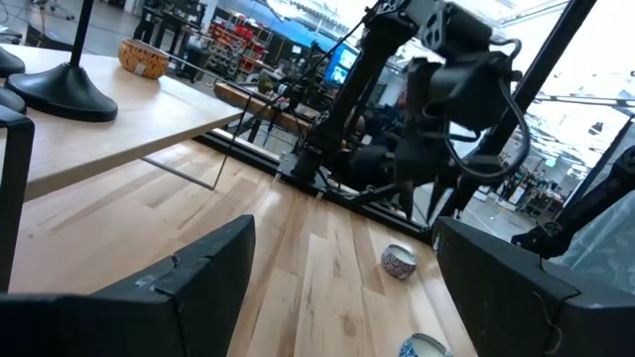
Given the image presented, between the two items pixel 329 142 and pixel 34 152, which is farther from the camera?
pixel 329 142

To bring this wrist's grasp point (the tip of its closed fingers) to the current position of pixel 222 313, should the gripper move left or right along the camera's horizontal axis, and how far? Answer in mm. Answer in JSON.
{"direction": "left", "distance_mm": 33}

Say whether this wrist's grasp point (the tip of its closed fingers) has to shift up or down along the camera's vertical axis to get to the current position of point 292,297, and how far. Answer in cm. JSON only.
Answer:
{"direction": "down", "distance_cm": 12.3}

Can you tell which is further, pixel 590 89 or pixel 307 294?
pixel 590 89

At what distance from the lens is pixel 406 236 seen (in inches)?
31.39

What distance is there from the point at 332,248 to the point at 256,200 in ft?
0.554

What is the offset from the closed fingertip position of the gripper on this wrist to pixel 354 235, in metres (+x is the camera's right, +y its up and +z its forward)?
(0.062, -0.092, 0.552)

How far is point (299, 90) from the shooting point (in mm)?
1795

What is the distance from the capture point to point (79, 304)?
0.037 metres

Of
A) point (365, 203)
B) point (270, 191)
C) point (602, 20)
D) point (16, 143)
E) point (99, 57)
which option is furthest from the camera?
point (602, 20)

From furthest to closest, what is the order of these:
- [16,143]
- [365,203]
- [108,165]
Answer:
[365,203]
[108,165]
[16,143]

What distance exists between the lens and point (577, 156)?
3.723 meters

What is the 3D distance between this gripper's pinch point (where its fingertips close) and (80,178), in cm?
17.3

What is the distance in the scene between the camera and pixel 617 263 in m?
1.999

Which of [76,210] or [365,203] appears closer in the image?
[76,210]

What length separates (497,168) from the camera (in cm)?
38.4

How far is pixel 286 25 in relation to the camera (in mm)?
3839

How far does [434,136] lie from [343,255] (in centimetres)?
26.8

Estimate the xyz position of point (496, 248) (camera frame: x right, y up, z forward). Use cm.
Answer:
(4.4, -1.7, 8.0)

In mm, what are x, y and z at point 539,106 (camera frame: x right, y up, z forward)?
(2769, 946, 4015)

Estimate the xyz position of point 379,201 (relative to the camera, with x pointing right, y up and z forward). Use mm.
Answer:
(161, -54, 866)

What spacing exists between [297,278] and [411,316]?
0.596 feet

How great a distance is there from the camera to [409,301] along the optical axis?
508 mm

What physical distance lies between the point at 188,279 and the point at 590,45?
499.1cm

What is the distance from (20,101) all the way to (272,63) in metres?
3.914

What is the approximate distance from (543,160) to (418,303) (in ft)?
14.245

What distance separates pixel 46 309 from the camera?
35 mm
